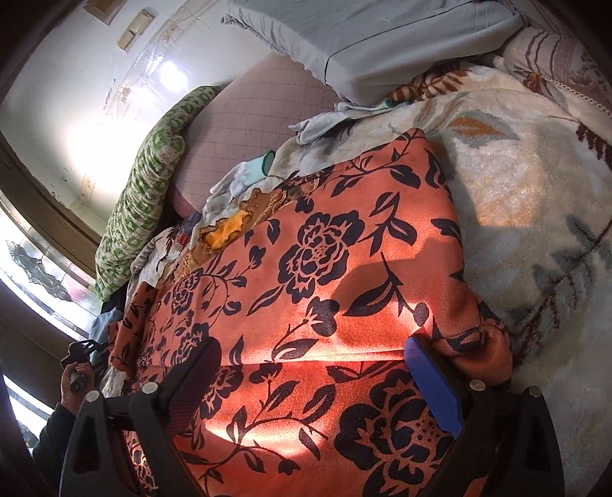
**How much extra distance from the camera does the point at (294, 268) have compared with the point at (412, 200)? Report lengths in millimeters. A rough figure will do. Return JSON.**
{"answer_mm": 38}

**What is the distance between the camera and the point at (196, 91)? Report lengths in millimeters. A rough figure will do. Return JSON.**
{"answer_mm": 466}

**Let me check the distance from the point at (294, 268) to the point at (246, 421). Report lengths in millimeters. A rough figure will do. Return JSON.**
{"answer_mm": 111}

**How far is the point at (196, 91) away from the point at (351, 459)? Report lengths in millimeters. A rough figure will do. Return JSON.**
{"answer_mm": 787}

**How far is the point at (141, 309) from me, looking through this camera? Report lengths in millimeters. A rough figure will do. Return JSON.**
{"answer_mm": 330}

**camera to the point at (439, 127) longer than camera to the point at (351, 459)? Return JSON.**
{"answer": true}

